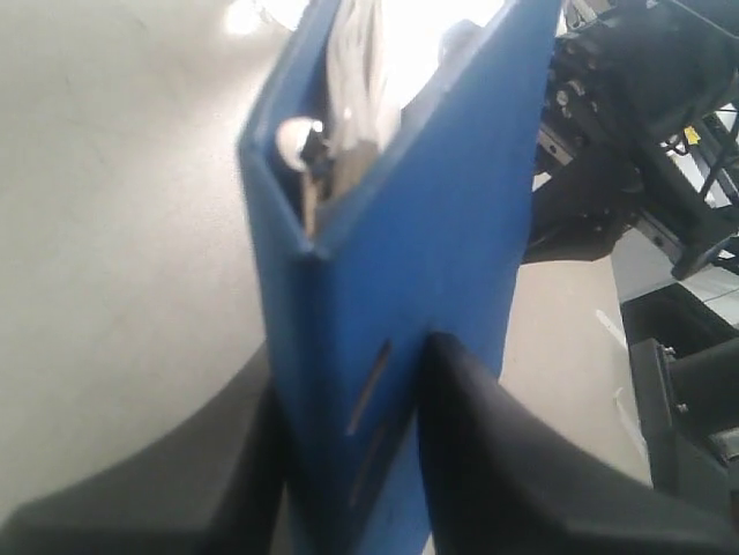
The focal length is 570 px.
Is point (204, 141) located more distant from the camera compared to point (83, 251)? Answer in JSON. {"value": true}
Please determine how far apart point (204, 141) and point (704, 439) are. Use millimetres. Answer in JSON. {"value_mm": 508}
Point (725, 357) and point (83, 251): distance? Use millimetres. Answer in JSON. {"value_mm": 530}
